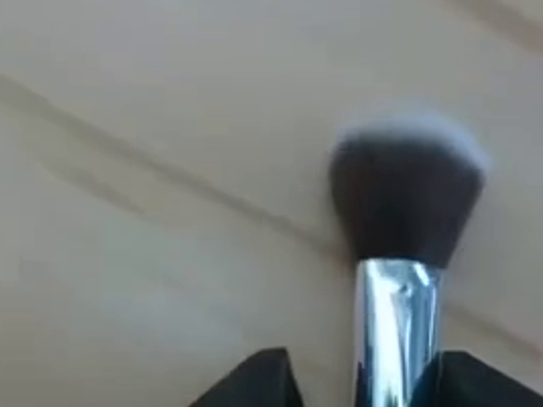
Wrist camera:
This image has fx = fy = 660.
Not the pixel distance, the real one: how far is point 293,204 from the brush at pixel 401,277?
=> Around 2.2cm, point to point.
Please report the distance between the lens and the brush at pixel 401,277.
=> About 9.8cm.
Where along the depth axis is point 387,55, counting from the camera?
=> I'd estimate 11.9cm.
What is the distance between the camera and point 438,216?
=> 10.6cm.
